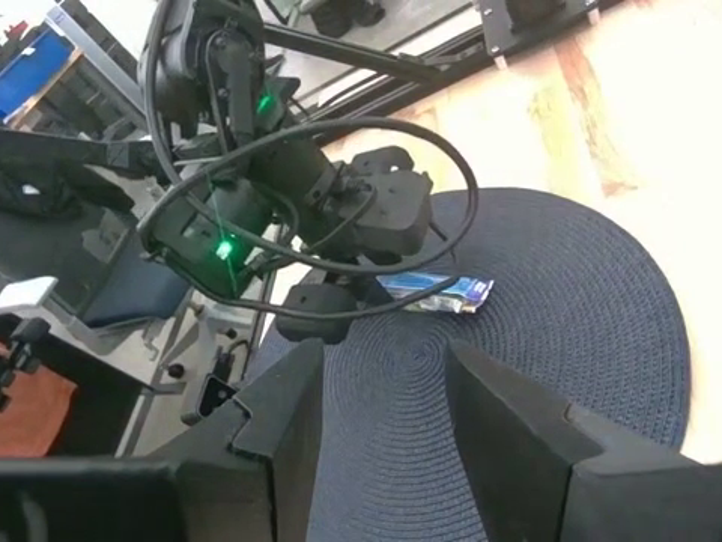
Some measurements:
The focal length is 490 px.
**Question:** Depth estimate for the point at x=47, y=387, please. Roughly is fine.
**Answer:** Around 161cm.

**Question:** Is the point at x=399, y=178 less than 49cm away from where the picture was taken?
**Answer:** yes

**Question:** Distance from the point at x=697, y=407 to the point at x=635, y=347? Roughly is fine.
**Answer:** Approximately 5cm.

